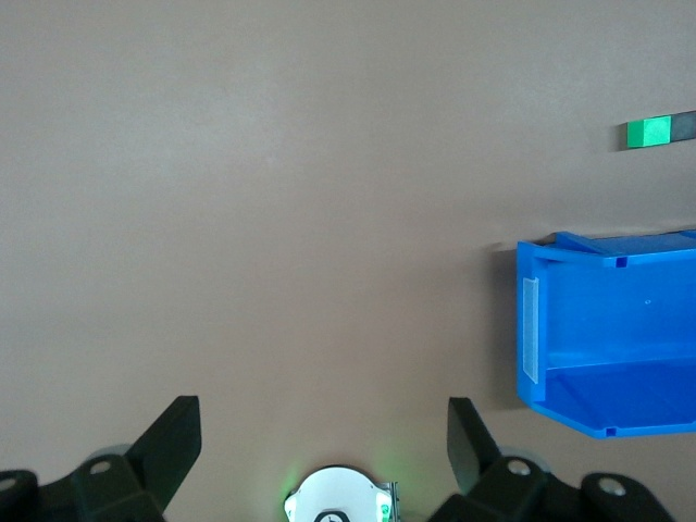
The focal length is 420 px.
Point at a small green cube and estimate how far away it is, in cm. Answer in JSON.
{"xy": [646, 133], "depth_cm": 55.9}
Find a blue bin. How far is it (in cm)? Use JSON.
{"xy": [607, 305], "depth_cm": 64.3}
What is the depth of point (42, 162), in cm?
61.9
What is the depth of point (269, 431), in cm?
71.4
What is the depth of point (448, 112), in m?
0.582
